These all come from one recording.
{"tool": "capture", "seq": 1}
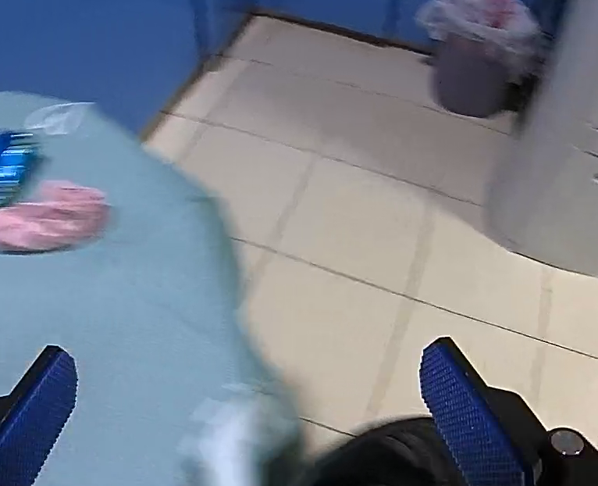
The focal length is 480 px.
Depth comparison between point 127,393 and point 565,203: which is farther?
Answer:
point 565,203
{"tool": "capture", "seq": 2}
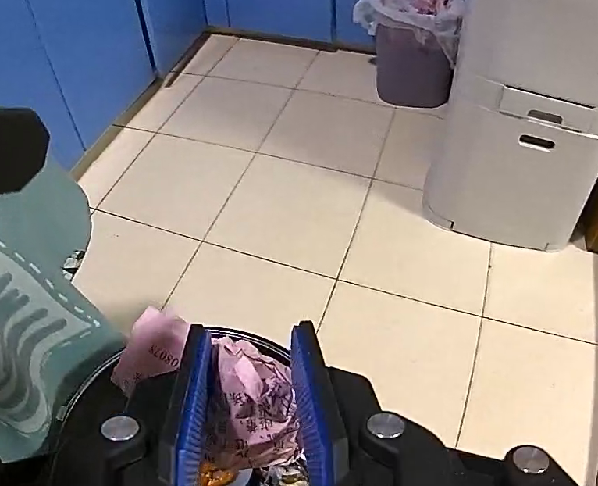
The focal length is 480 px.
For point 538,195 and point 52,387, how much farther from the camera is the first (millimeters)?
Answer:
530 mm
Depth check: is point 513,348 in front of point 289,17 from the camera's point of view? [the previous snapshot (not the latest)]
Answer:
yes
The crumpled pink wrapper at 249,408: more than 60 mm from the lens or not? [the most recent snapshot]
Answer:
yes
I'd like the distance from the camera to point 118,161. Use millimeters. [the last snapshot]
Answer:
1169 mm
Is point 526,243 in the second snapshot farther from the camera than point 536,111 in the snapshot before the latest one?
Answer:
yes
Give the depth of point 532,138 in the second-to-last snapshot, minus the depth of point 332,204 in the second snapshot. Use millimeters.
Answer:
-219 mm
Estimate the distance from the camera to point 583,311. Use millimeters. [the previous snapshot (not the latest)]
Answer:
910 mm
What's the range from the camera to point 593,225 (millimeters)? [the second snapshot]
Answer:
921 mm
